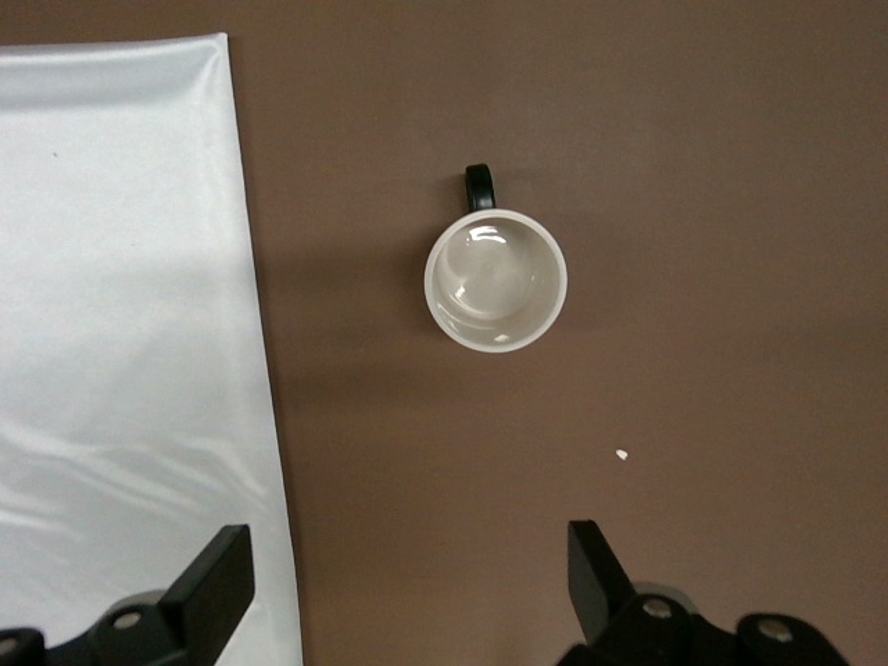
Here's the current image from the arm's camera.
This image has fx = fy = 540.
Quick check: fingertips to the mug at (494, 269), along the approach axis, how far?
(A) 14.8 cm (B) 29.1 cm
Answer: B
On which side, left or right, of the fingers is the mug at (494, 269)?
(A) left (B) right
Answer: B
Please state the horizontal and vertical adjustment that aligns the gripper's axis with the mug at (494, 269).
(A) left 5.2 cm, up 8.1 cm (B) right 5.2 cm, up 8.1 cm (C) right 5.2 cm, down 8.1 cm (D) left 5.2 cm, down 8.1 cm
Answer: B
